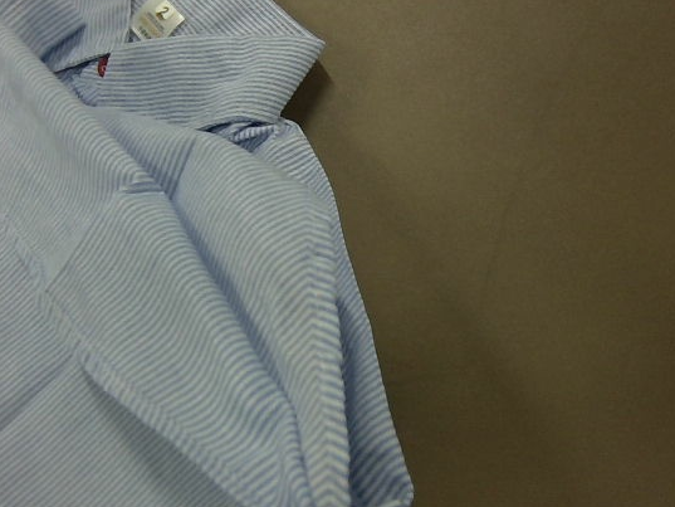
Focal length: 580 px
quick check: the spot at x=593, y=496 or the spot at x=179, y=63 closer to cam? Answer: spot at x=593, y=496
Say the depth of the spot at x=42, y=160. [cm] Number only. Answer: 22.3
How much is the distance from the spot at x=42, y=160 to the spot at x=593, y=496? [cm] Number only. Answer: 24.8
